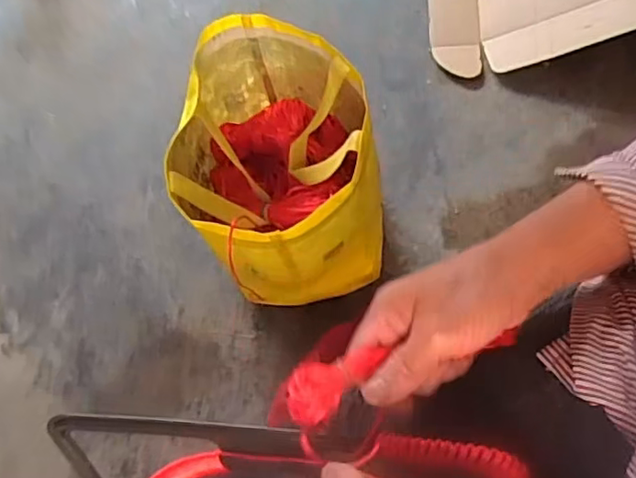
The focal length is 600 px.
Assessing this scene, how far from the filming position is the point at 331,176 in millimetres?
693

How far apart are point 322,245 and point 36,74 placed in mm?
650

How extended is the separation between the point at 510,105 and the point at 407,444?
66.4 centimetres

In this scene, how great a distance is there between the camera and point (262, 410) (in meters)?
0.783

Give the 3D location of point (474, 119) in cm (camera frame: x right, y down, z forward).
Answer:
(23.3, -17.5, 88.2)

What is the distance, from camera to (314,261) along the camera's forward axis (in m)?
0.671

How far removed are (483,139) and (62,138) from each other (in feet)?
2.117

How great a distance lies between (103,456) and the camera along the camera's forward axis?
776mm

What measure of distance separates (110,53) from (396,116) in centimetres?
49.5

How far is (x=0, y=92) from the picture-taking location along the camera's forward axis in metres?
1.062

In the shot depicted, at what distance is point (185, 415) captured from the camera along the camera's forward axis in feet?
2.541

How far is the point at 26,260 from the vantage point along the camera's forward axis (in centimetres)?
93.6

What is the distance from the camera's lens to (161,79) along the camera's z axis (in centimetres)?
102.8

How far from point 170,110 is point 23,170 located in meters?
0.236

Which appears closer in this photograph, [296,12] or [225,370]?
[225,370]

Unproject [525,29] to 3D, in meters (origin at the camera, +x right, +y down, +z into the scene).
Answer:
(0.311, -0.309, 0.894)

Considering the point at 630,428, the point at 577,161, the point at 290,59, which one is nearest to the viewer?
the point at 630,428

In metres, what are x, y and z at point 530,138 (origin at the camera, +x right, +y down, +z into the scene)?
(0.310, -0.145, 0.857)

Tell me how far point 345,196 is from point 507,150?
368mm

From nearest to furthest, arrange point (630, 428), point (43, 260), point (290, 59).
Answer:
point (630, 428) → point (290, 59) → point (43, 260)

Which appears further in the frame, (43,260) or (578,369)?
(43,260)

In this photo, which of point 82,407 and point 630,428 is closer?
point 630,428

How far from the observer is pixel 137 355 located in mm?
820
